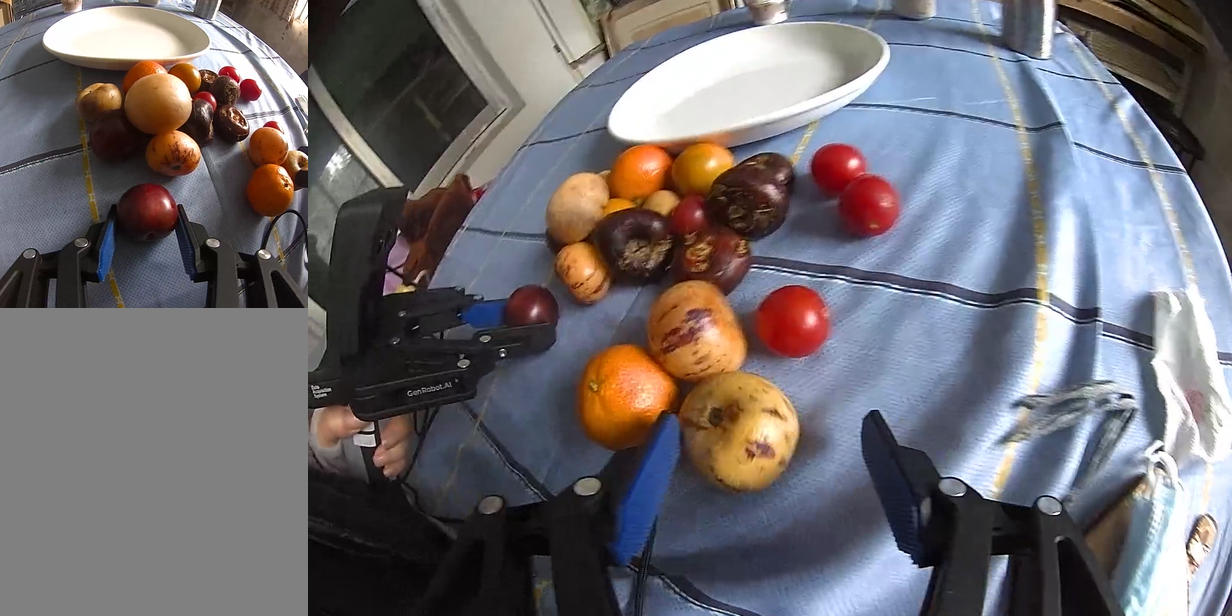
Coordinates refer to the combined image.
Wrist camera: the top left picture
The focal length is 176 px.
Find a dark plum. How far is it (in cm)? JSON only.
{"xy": [147, 214], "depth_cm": 9.6}
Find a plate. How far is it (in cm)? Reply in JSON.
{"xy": [126, 40], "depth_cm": 22.0}
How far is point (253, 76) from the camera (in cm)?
24.0
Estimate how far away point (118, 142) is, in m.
0.123
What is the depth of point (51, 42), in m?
0.176
